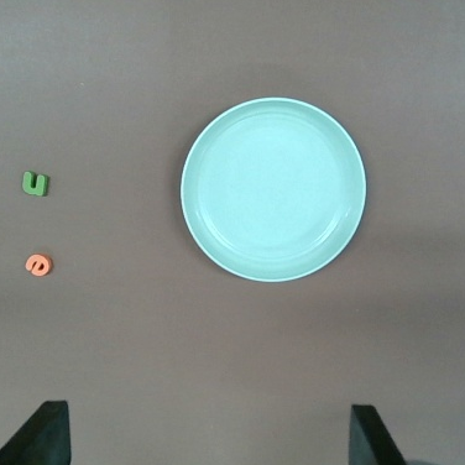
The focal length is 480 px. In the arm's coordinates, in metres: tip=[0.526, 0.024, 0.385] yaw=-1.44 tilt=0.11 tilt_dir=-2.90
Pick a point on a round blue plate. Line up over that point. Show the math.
Round blue plate: at (273, 177)
Spot straight below the gripper: (228, 219)
Gap right in the picture ≈ 0.051 m
Gap up in the picture ≈ 0.046 m
Picture right, in the arm's axes = (cos(yaw), sin(yaw)) = (cos(-1.44), sin(-1.44)) = (0.130, -0.991)
Picture up, in the arm's axes = (-sin(yaw), cos(yaw)) = (0.991, 0.130)
Move = gap right × picture right + gap up × picture up = 0.051 × (0.130, -0.991) + 0.046 × (0.991, 0.130) = (0.052, -0.045) m
New position = tip + move = (0.526, 0.024) + (0.052, -0.045) = (0.578, -0.021) m
Distance to move = √(0.052² + (-0.045)²) = 0.069 m
Lined up already (within 0.02 m)? 0.069 ≥ 0.02, so no
